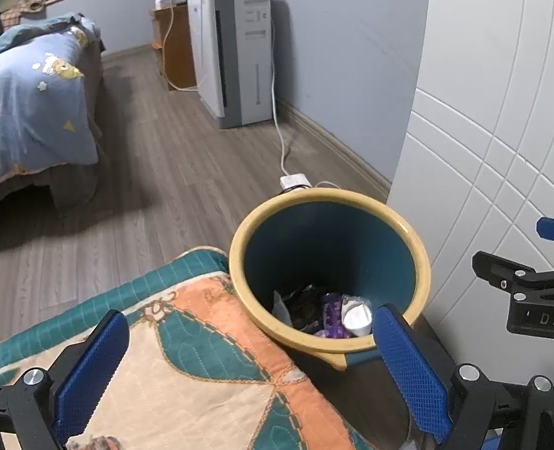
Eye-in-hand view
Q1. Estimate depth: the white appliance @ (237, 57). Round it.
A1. approx. 100 centimeters

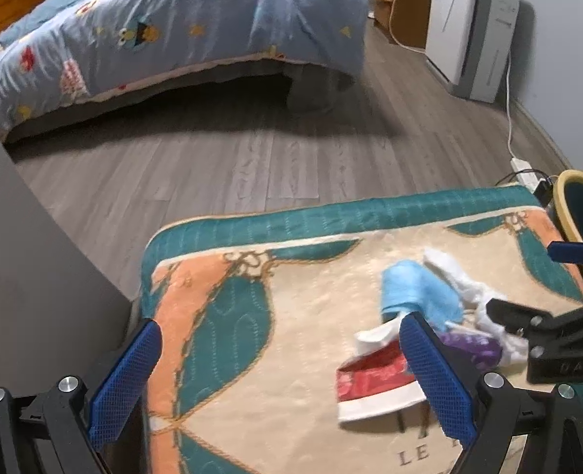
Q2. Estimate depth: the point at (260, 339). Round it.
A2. approx. 25 centimeters

